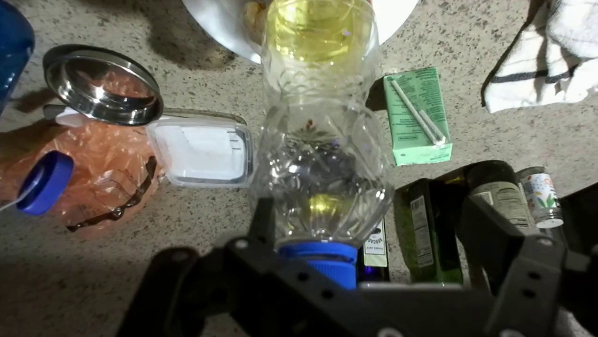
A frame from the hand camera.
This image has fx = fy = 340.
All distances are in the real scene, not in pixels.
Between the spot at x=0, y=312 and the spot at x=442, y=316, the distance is 72 centimetres.
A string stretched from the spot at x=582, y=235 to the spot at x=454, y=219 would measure 29 centimetres.
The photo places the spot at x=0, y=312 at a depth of 56 centimetres.
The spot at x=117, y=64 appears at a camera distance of 40 centimetres.
